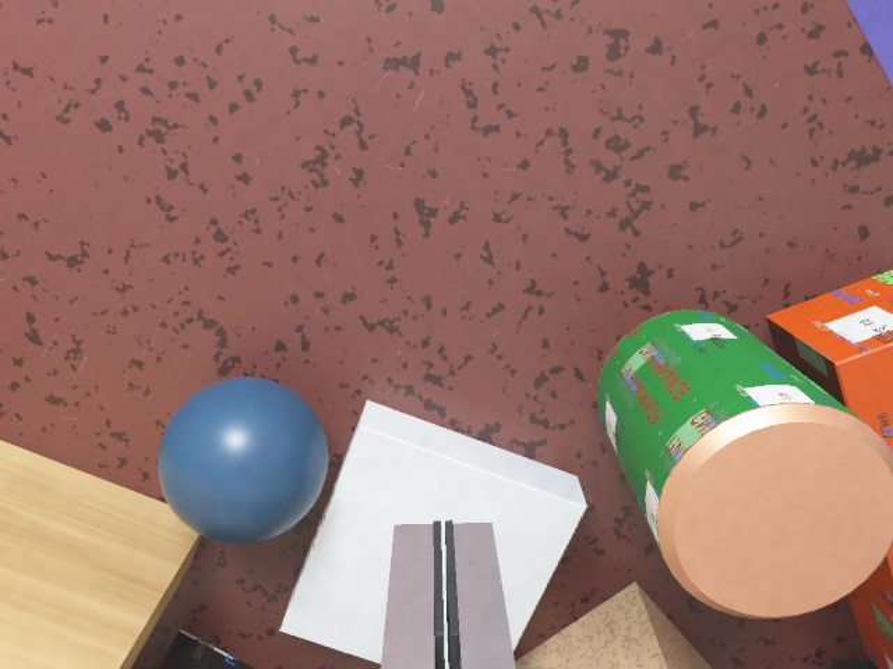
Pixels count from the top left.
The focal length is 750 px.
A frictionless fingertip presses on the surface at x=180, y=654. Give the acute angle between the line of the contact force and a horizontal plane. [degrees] 0 deg
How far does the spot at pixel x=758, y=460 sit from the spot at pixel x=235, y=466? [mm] 176 millimeters
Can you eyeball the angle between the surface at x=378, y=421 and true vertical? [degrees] 0 deg
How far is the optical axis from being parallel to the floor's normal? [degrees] 17 deg
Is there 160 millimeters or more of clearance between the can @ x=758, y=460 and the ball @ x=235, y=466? No
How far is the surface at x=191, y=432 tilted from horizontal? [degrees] 50 deg
